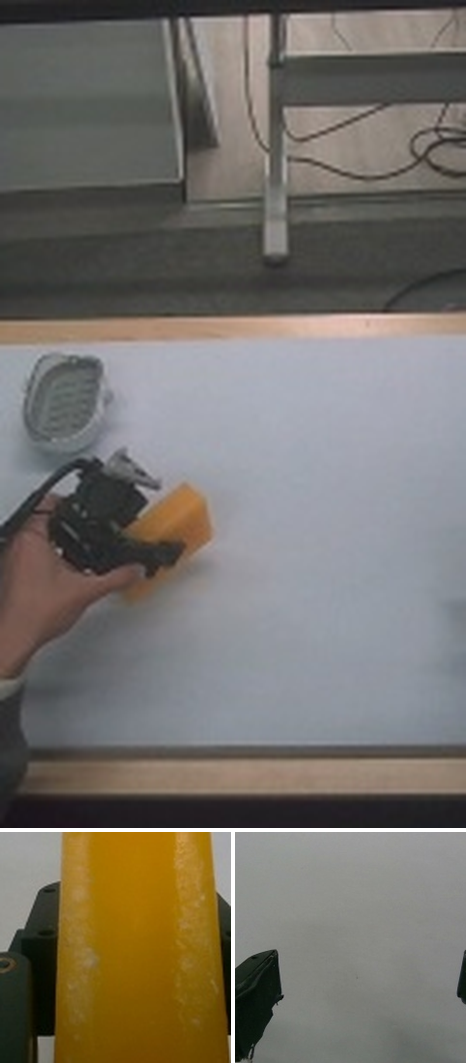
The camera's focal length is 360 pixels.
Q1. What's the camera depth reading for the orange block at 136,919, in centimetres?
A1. roughly 7.5 centimetres

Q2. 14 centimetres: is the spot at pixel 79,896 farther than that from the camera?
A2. no

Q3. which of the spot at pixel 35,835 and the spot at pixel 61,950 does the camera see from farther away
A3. the spot at pixel 35,835

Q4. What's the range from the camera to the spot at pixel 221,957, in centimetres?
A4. roughly 8.4 centimetres

